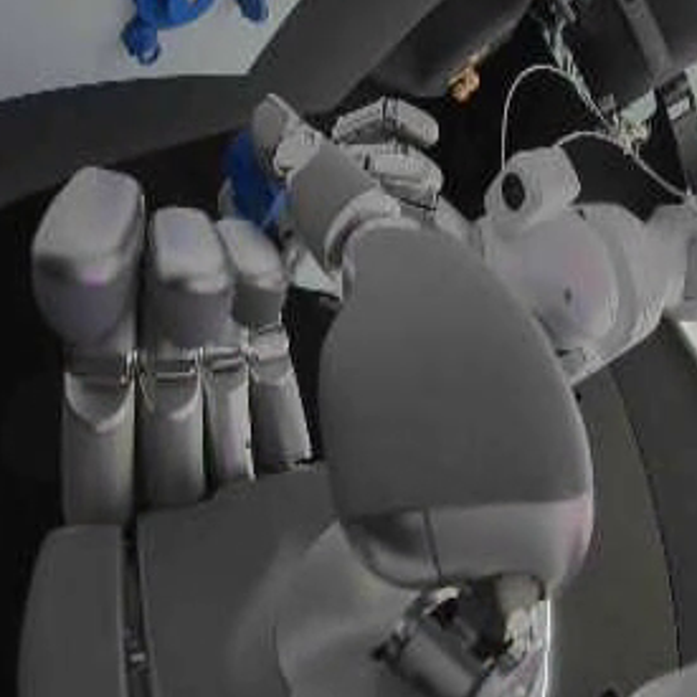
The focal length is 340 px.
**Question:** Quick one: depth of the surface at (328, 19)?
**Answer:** Estimated at 30.9 centimeters.

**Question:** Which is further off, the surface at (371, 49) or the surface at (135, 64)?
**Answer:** It's the surface at (371, 49).

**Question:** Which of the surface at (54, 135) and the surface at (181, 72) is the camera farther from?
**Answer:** The surface at (181, 72) is more distant.

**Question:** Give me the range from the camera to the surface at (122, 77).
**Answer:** I'd estimate 16.6 centimeters.

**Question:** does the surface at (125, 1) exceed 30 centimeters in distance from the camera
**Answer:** No

